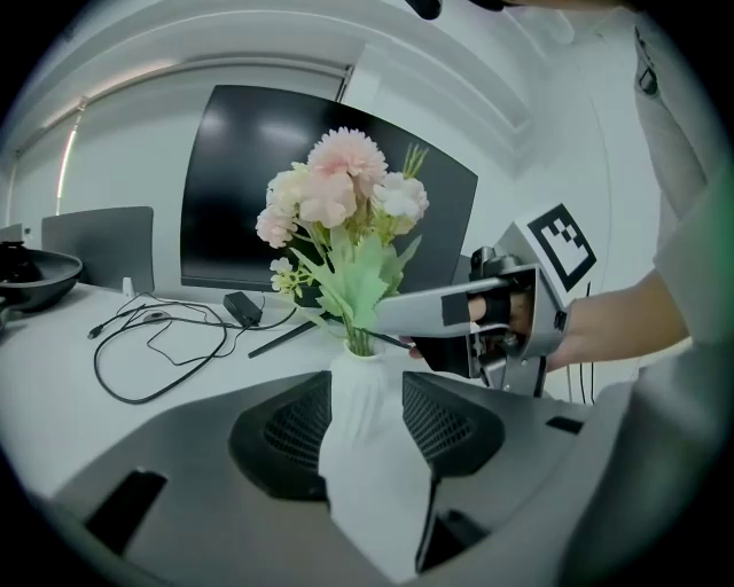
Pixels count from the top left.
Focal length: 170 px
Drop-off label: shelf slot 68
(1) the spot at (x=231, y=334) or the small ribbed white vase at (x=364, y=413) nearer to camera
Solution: small ribbed white vase at (x=364, y=413)
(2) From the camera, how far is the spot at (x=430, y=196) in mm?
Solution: 334
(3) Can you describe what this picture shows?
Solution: A wide-angle view from a gripper shows pink and white flowers in a white vase on a white table, with a dark monitor behind and a person's arm holding another gripper device on the right.
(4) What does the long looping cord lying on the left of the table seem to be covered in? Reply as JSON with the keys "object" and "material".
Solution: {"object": "cord", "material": "rubber or plastic"}
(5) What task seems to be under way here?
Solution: Arranging flowers in a vase
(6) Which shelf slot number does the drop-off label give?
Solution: Slot 68
